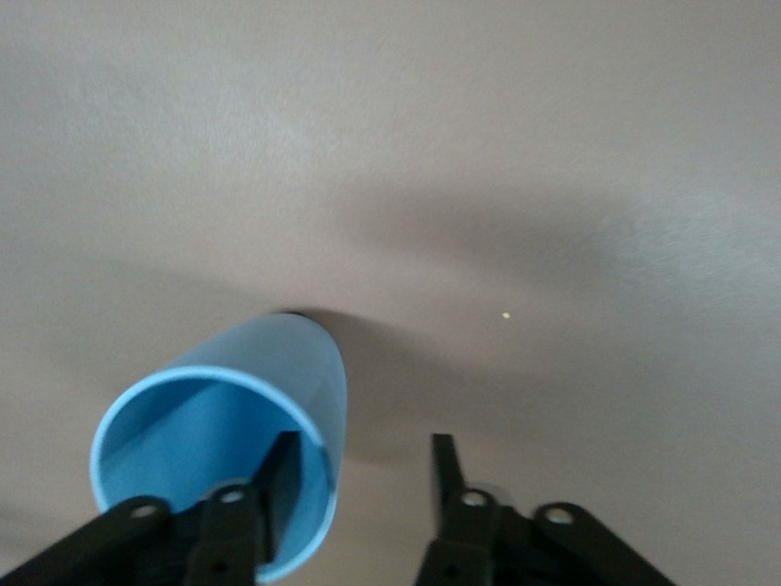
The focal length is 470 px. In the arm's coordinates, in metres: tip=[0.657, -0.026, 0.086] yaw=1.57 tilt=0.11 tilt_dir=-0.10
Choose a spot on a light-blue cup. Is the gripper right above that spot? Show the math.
Light-blue cup: at (249, 415)
Going straight down, the gripper lands at: (376, 386)
Offset right in the picture ≈ -0.059 m
Offset up in the picture ≈ -0.004 m
Picture right, in the arm's axes = (cos(yaw), sin(yaw)) = (cos(1.57), sin(1.57)) = (0.001, 1.000)
Picture up, in the arm's axes = (-sin(yaw), cos(yaw)) = (-1.000, 0.001)
Move = offset right · picture right + offset up · picture up = -0.059 · (0.001, 1.000) + (-0.004) · (-1.000, 0.001) = (0.004, -0.059) m
New position = tip + move = (0.657, -0.026) + (0.004, -0.059) = (0.661, -0.085) m
Length of the move = √(0.004² + (-0.059)²) = 0.059 m
Lined up (within 0.02 m)? 0.059 ≥ 0.02, so no
